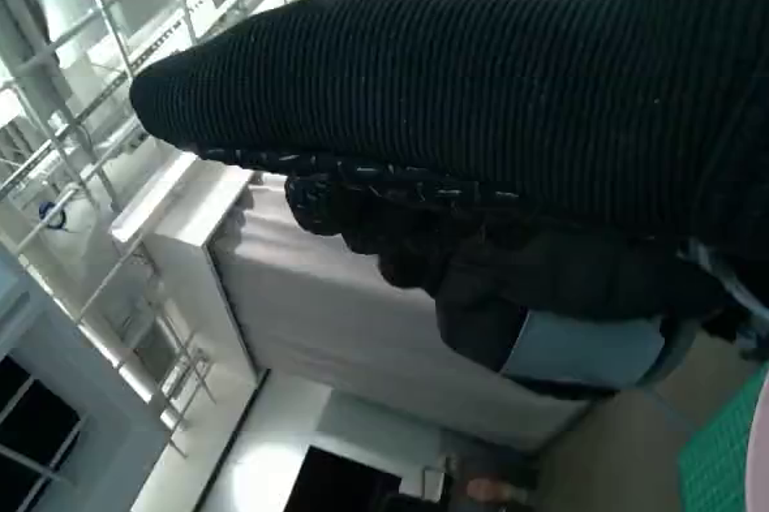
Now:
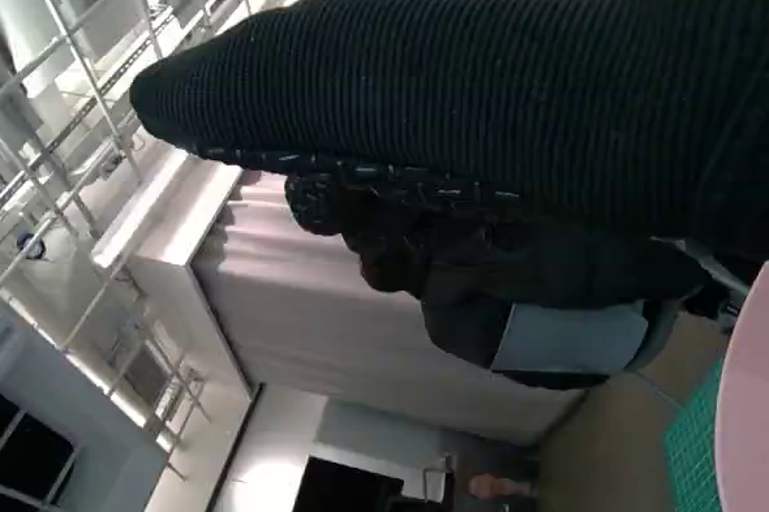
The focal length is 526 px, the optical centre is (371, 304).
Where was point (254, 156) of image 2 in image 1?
on the gripper
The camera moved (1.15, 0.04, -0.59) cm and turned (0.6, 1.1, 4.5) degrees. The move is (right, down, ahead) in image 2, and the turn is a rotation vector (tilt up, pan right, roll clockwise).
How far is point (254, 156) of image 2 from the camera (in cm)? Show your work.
Same point in image 1: it moves with the camera, so can't triangulate
Depth ≈ 7.6 cm
